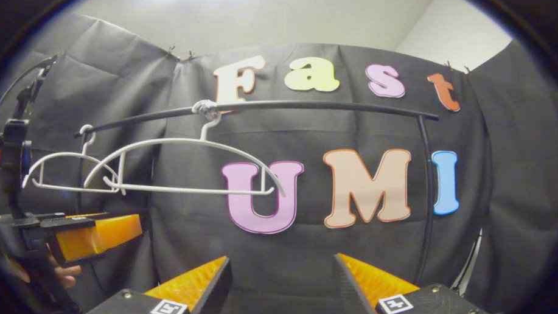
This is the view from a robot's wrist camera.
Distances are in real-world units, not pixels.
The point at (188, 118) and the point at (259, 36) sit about 1097 millimetres from each other.
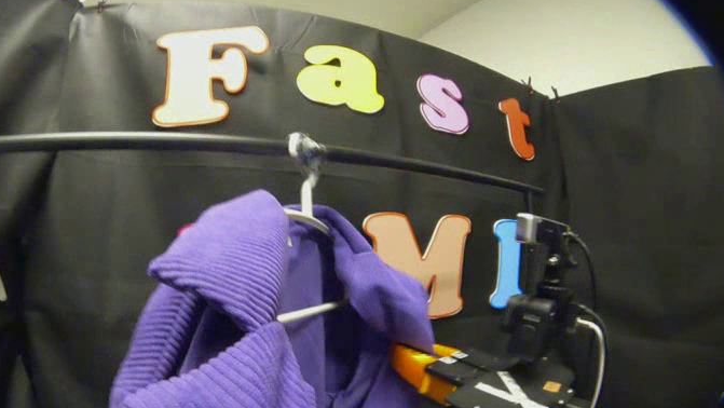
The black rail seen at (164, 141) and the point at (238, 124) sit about 466 millimetres from each other.
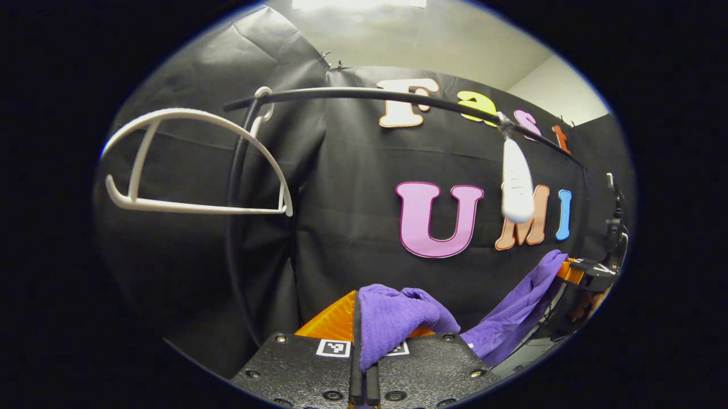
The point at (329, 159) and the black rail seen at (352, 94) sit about 421 millimetres from each other.
